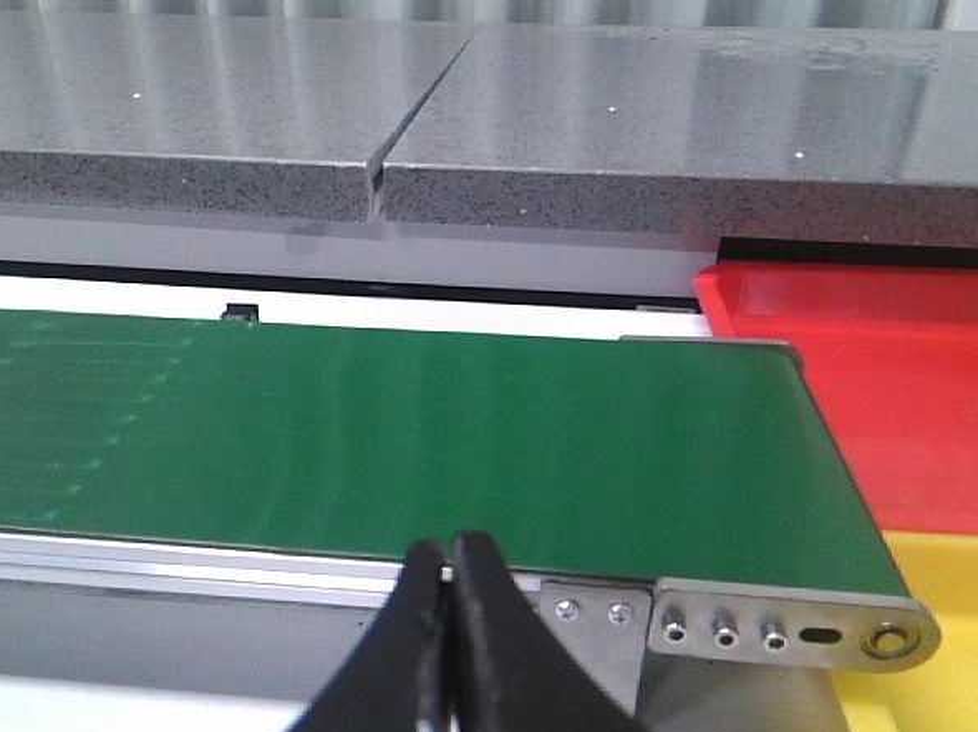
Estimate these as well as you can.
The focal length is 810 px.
Q1. Which direction in the image, down or up, should the yellow plastic tray at pixel (927, 714) be moved toward the red plastic tray at pixel (862, 366)?
A1. up

Q2. To get to the red plastic tray at pixel (862, 366), which way along the depth axis does the yellow plastic tray at pixel (927, 714) move, closer to the camera or farther from it?
A2. farther

Q3. The yellow plastic tray at pixel (927, 714) to the right of fingertips?
A3. yes

Q4. Is the red plastic tray at pixel (862, 366) left of the claw?
A4. no

